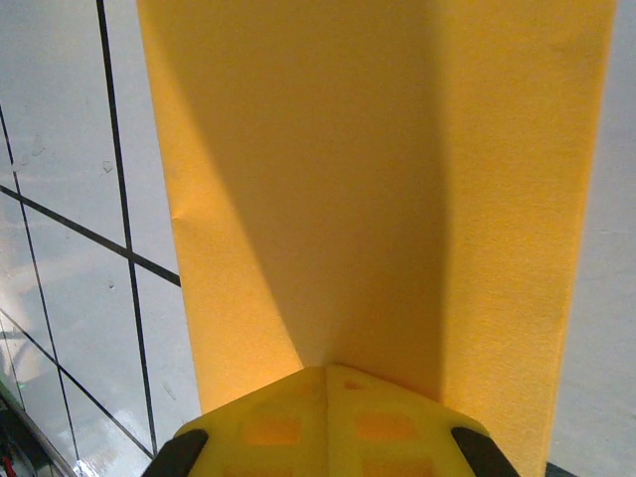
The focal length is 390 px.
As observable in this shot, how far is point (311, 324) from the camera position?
0.303ft

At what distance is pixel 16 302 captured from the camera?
24.6 centimetres

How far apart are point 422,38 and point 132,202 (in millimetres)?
103

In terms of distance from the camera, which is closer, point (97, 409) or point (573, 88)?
point (573, 88)

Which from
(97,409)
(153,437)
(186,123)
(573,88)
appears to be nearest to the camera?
(573,88)

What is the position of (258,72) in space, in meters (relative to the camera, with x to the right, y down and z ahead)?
(-0.012, -0.036, 0.082)

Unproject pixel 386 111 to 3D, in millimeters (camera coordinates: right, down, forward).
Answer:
(12, -23, 68)

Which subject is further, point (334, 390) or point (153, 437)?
point (153, 437)

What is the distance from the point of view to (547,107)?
54 mm

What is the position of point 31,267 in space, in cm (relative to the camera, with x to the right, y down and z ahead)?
(-15.5, 1.4, 21.0)

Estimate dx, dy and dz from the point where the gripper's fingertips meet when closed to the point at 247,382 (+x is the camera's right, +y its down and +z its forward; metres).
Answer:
(-0.022, 0.006, 0.021)

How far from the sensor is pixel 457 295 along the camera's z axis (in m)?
0.07

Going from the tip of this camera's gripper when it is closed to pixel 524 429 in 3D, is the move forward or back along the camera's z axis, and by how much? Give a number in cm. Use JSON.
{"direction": "back", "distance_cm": 2.5}

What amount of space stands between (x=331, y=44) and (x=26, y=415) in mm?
394

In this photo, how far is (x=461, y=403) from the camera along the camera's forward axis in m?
0.07

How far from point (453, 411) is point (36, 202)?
19.6 centimetres

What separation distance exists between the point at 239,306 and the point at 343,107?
61 millimetres

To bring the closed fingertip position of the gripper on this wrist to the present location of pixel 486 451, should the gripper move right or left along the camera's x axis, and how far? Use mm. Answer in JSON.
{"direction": "right", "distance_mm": 22}

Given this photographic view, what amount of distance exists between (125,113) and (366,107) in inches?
3.22

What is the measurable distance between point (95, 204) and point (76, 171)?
0.02m

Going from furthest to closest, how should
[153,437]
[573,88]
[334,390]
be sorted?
[153,437], [334,390], [573,88]

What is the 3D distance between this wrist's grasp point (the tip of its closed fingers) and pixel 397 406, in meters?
0.03

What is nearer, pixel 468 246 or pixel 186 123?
pixel 468 246

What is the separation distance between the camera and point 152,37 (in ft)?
0.33

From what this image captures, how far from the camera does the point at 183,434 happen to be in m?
0.06

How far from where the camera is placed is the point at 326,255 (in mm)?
84

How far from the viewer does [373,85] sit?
68 millimetres
